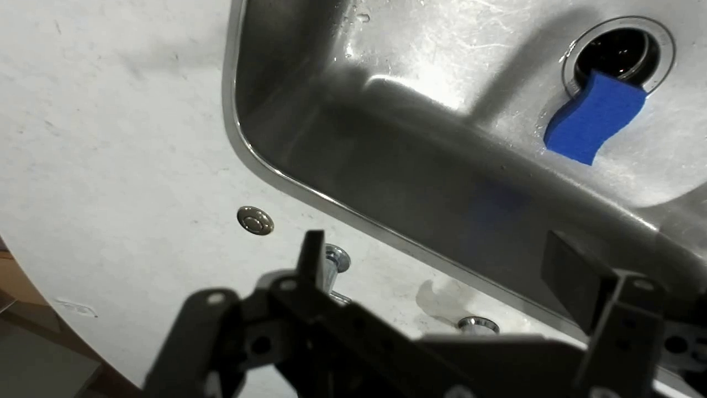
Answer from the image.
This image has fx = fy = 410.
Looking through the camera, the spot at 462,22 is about 499 mm away.
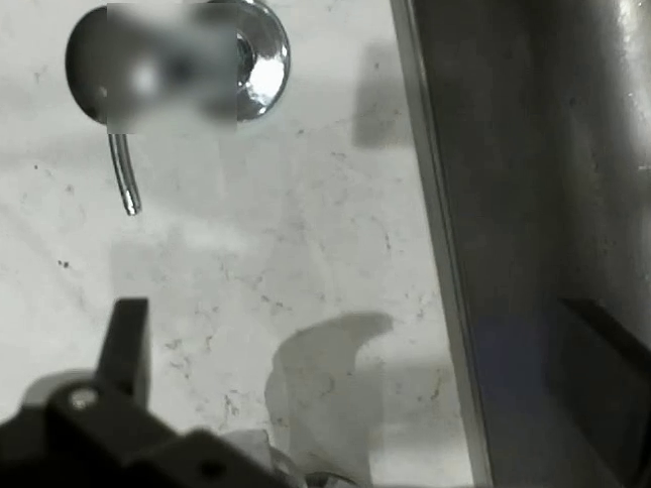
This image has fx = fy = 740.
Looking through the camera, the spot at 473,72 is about 382 mm away.
